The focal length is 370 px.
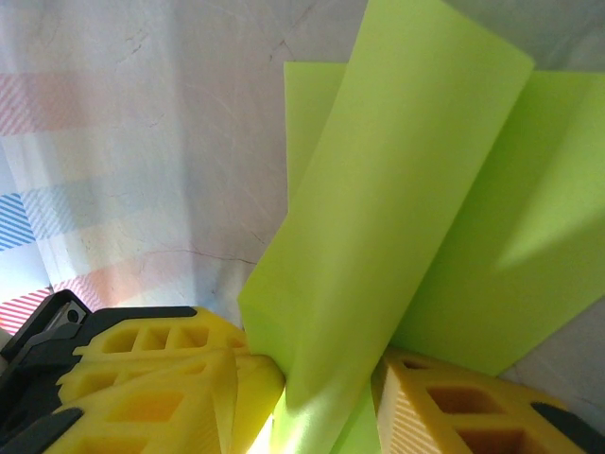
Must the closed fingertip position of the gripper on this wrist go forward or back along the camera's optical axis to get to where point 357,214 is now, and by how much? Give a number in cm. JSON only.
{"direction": "back", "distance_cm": 1.8}

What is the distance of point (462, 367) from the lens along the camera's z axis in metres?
0.076

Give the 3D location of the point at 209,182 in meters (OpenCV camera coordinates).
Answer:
(-0.031, -0.016, 0.128)

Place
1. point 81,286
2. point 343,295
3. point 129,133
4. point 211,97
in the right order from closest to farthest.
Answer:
1. point 343,295
2. point 211,97
3. point 129,133
4. point 81,286

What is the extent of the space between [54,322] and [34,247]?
584 millimetres

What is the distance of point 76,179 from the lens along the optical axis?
264 millimetres

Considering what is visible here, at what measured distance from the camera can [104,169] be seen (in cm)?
20.9

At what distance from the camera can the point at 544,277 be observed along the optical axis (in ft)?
0.195

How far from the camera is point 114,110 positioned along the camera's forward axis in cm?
17.1

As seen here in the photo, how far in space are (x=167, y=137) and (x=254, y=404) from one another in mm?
98

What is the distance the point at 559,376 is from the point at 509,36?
55 mm

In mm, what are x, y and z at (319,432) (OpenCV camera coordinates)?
(6, 60, 108)

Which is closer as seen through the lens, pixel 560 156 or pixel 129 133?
pixel 560 156

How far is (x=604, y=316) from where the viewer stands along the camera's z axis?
0.181ft

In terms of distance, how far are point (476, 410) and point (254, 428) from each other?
0.214 ft

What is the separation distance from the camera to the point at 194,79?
11.5 centimetres

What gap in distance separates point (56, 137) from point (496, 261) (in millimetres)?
306

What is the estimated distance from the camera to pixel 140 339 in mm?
125

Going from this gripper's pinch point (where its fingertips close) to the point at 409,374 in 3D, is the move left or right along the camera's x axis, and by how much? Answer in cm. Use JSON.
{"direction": "right", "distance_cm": 2.1}

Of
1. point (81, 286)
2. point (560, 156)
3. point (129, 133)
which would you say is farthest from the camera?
point (81, 286)

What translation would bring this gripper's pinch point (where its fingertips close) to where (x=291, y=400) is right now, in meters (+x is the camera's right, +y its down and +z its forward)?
(-0.003, 0.016, 0.017)

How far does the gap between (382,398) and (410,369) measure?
0.012m

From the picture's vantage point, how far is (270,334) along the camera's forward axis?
10.9 centimetres

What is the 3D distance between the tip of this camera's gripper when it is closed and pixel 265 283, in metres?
0.025

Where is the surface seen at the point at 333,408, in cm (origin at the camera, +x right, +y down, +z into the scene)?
(0.9, 4.9, 10.0)

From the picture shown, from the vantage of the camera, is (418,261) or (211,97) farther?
(211,97)

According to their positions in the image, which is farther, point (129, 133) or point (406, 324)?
point (129, 133)
